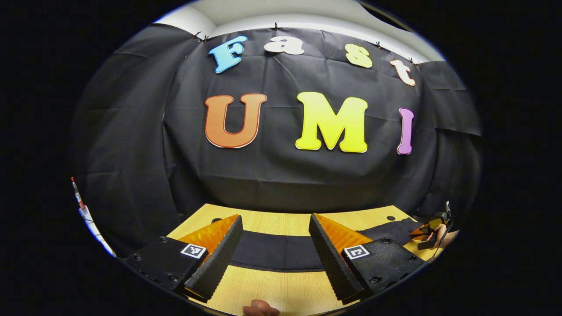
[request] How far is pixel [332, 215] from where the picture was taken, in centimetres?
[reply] 59.9
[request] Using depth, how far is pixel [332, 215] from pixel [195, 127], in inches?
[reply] 33.3
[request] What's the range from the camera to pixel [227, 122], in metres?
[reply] 0.596
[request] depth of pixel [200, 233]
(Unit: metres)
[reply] 0.091
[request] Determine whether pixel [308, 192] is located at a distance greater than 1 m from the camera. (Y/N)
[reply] N
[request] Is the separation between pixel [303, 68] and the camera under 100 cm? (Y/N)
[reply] Y
